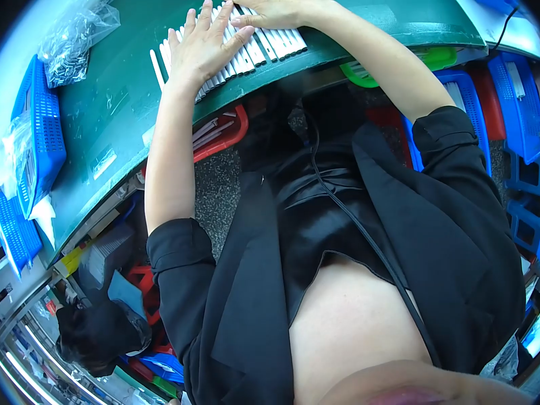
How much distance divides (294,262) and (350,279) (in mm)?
58

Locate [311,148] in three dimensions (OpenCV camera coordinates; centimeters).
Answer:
(8.9, -11.9, 43.9)

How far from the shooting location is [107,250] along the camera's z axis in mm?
1109

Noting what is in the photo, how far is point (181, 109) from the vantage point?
231 mm

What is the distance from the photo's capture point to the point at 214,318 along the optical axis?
181mm

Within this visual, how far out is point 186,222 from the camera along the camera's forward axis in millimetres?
267

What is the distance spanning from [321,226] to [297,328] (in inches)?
4.46

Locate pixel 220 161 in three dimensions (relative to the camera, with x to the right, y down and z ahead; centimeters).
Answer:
(-27.8, -23.1, 113.8)

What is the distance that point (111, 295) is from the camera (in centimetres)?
112.7

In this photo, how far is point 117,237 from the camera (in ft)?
3.93

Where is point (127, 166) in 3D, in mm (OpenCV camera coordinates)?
(-279, -74, 332)

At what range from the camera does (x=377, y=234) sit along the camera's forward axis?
0.18m

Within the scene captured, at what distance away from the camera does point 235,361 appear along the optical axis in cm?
14.3

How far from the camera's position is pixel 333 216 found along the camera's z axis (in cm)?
22.9
